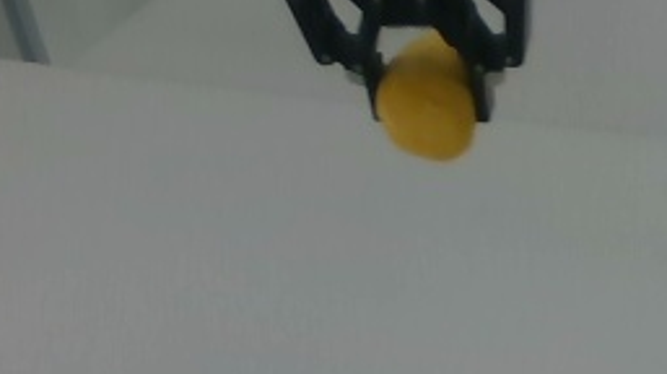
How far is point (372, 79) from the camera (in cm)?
91.4
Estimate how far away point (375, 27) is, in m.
0.878
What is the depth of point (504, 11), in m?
0.857
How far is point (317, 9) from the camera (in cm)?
89.1
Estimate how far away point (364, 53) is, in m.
0.900
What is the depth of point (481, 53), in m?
0.884
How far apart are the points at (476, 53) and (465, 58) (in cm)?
0.7
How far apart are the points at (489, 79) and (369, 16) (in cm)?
7.9
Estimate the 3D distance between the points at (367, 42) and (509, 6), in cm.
8.7
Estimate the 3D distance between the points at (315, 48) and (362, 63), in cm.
2.8
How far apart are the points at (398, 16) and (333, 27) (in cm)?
5.6
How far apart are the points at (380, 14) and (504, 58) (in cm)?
7.4
